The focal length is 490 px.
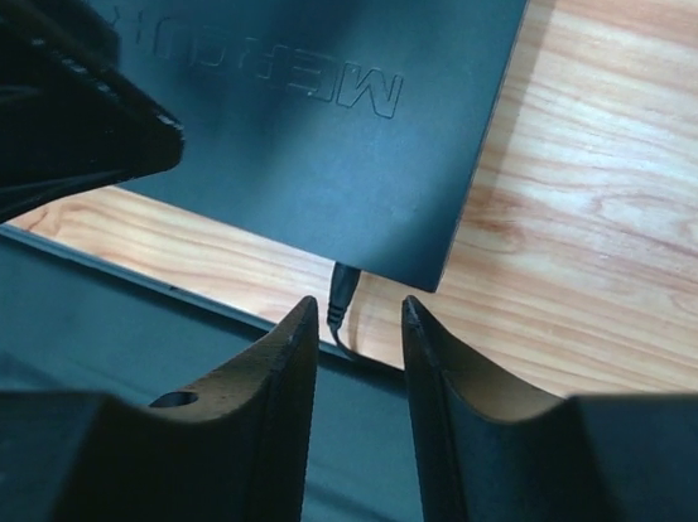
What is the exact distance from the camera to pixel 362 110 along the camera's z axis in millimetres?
129

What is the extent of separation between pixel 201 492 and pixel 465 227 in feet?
0.396

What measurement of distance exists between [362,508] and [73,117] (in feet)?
0.545

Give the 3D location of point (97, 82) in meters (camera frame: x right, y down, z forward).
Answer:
(-0.045, -0.032, 0.087)

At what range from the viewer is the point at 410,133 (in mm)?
127

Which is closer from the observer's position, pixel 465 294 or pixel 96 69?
pixel 96 69

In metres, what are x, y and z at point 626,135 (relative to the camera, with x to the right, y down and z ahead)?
(0.078, -0.035, 0.133)

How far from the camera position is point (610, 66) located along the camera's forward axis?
0.428ft

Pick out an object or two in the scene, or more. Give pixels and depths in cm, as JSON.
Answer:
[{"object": "worktop", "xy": [622, 202], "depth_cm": 13.8}, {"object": "black plug", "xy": [341, 290], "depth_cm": 16.8}]

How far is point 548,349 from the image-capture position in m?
0.156

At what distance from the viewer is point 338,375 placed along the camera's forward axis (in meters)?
0.180

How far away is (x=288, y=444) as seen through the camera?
0.082m

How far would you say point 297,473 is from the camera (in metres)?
0.092

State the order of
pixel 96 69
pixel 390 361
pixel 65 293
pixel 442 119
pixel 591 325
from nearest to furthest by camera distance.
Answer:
pixel 96 69 < pixel 442 119 < pixel 591 325 < pixel 390 361 < pixel 65 293

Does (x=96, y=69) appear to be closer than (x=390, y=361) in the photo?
Yes

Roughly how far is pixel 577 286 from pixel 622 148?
0.141ft

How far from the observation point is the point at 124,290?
7.89 inches
